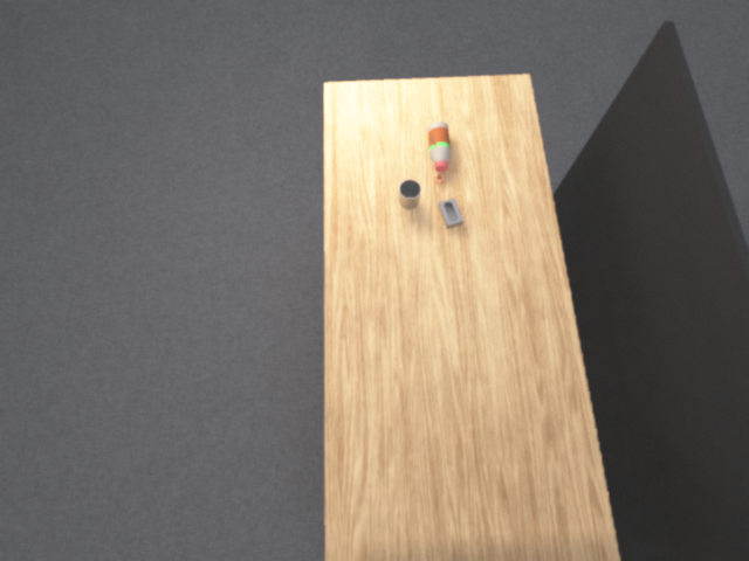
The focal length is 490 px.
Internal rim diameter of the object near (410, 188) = 2 inches
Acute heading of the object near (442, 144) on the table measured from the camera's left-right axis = 88 degrees
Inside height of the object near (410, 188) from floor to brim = 2 inches
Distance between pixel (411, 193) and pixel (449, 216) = 4 inches
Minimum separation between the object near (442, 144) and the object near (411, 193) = 3 inches
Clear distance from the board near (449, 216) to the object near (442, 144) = 3 inches
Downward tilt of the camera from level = 70 degrees
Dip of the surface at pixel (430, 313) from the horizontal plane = 0 degrees
